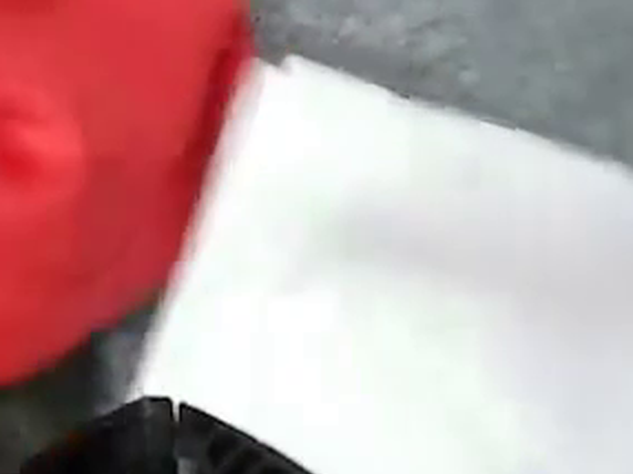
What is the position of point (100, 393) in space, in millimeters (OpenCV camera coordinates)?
(-38, 28, 175)

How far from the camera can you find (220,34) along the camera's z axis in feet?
0.50

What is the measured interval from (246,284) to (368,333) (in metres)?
0.02

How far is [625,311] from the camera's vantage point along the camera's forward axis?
0.19 metres

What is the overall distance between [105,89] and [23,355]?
0.04 meters

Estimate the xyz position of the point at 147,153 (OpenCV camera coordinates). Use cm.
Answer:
(-2.2, -1.1, 13.2)

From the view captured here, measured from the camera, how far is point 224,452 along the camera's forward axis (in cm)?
11.9

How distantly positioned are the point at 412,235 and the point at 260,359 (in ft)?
0.11

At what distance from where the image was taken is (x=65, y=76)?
0.384 ft

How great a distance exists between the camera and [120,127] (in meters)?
0.12

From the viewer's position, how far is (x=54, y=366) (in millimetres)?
165

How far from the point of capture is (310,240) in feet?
0.57

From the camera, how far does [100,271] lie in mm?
135

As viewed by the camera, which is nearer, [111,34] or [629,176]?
[111,34]

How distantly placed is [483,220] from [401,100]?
26 mm

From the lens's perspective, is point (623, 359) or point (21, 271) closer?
point (21, 271)

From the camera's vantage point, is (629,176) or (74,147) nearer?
(74,147)

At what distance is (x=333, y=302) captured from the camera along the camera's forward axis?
0.18 metres

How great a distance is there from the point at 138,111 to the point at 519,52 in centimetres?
7.3

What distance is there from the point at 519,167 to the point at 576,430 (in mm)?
51

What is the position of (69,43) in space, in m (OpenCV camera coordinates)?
(-0.030, -0.024, 0.122)
